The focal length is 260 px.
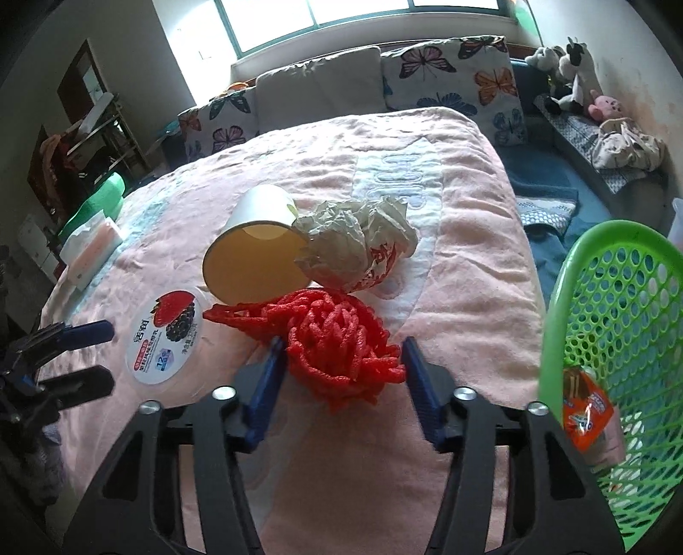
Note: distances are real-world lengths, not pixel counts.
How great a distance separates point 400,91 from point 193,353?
3.470 ft

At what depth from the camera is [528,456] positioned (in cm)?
4.6

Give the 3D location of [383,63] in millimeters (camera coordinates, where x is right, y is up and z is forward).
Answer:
(154, 821, 769)

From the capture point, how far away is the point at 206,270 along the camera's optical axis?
149 millimetres

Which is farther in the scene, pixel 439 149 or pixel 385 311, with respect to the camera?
pixel 439 149

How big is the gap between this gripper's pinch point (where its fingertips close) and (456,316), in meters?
0.066

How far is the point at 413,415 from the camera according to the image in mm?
113

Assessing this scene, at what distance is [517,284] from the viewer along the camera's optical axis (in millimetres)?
139

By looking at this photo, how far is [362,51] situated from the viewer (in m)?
0.755

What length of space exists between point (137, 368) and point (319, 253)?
0.481ft

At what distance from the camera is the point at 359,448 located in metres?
0.109

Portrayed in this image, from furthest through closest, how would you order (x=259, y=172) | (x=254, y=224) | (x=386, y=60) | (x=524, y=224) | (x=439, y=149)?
(x=386, y=60), (x=524, y=224), (x=259, y=172), (x=439, y=149), (x=254, y=224)

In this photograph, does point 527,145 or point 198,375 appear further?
point 527,145

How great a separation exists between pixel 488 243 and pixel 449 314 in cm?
6.5

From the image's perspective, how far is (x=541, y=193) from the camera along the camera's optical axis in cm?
58.6

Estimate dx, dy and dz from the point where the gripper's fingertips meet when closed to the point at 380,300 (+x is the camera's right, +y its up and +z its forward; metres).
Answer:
(0.022, 0.021, 0.034)

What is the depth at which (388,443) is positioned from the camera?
0.108 m

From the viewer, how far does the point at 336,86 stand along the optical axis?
848mm

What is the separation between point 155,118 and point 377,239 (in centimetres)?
201.5

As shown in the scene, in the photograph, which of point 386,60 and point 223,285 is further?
point 386,60

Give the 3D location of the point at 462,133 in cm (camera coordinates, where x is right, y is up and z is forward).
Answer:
(15.4, 18.3, 27.9)

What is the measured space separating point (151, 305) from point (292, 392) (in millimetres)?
131

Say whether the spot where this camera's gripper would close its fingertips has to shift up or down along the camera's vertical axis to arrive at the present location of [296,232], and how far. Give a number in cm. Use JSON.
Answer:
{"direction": "up", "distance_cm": 5.9}

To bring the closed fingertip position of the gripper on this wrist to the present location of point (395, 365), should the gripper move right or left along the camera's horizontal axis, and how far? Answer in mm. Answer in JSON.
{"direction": "right", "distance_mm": 20}

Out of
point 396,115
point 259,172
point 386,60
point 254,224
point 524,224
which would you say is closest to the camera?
point 254,224

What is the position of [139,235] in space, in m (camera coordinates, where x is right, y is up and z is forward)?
(-0.378, 0.074, 0.377)

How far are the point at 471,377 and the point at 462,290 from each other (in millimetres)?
54
